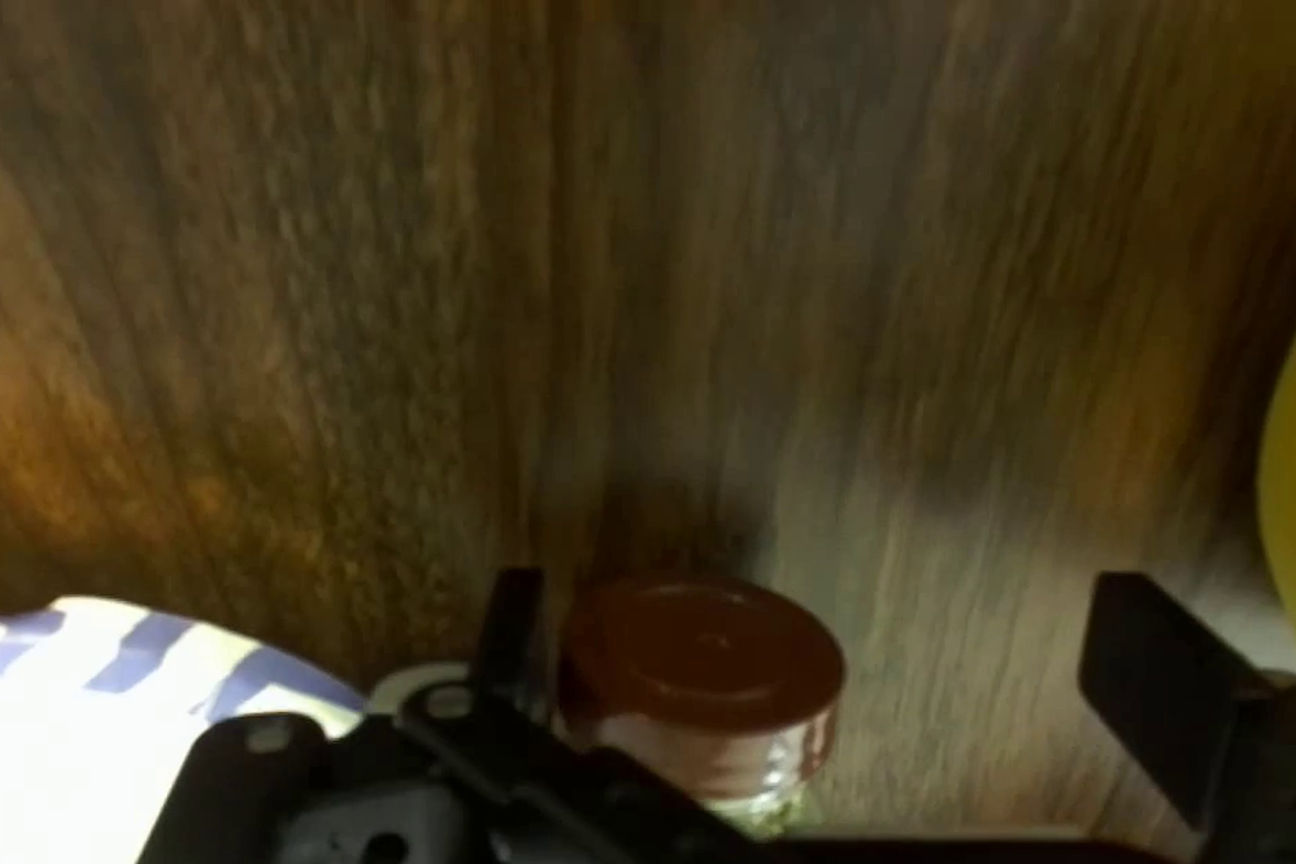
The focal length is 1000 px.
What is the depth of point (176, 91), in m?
0.132
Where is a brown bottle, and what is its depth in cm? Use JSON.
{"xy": [700, 651], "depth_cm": 15.1}
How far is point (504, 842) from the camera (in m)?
0.097
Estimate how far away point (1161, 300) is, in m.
0.165
